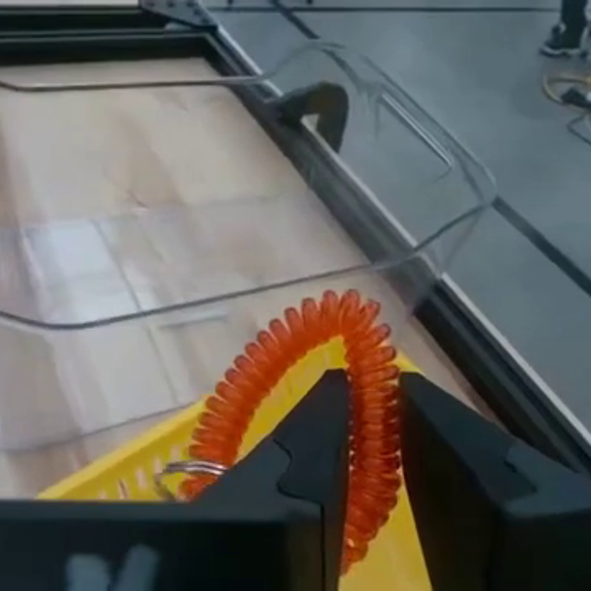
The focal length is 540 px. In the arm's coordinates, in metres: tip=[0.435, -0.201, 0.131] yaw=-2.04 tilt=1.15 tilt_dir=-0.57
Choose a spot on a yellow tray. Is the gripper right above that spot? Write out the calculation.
Yellow tray: pixel (114, 478)
Going straight down, the gripper lands at: (372, 390)
Error right in the picture ~ -0.061 m
Error up in the picture ~ 0.017 m, after correcting for the viewing angle (in raw pixels, the point is below the landing spot)
Picture right, in the arm's axes = (cos(yaw), sin(yaw)) = (cos(-2.04), sin(-2.04)) = (-0.452, -0.892)
Picture up, in the arm's axes = (-sin(yaw), cos(yaw)) = (0.892, -0.452)
Move = error right * picture right + error up * picture up = -0.061 * (-0.452, -0.892) + 0.017 * (0.892, -0.452) = (0.043, 0.047) m
Goal = tip + move = (0.435, -0.201) + (0.043, 0.047) = (0.478, -0.154) m
Distance to move = sqrt(0.043**2 + 0.047**2) = 0.064 m
Lined up (within 0.02 m)? 0.064 >= 0.02, so no
